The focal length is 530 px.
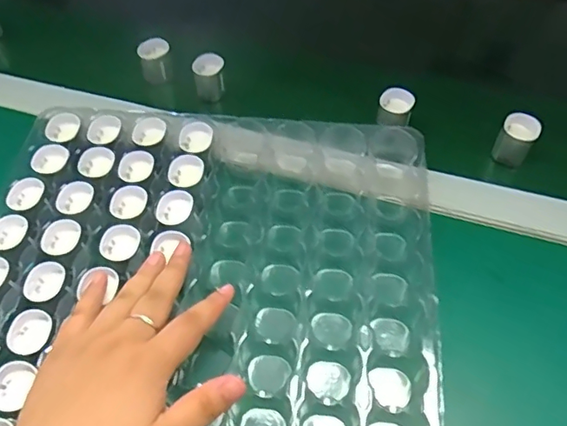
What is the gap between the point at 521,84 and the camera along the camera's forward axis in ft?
3.675

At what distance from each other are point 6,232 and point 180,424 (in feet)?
0.709

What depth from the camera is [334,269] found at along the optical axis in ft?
1.333

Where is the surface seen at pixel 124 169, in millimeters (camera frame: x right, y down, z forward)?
(-129, -35, 426)

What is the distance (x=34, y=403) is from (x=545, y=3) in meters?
1.120

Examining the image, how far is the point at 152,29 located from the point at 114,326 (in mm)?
1286

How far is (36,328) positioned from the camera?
1.184 feet

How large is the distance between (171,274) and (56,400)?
0.343 feet

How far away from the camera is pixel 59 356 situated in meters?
0.311

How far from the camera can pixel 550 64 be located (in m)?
1.089

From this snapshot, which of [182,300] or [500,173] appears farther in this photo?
[500,173]

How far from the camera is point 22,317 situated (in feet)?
1.159

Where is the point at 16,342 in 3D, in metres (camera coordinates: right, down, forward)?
(-0.179, 0.086, 0.349)

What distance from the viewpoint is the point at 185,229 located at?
390 mm

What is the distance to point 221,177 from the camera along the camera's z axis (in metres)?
0.427

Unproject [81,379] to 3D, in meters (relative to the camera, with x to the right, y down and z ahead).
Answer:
(-0.112, 0.092, 0.291)

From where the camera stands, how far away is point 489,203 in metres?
0.451

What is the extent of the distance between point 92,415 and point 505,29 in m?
1.090

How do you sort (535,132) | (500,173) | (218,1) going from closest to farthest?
(535,132), (500,173), (218,1)

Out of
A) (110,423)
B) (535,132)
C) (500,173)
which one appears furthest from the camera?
(500,173)

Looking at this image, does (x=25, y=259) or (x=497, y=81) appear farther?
(x=497, y=81)

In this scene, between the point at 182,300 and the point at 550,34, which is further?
the point at 550,34

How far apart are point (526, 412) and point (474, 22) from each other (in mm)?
942
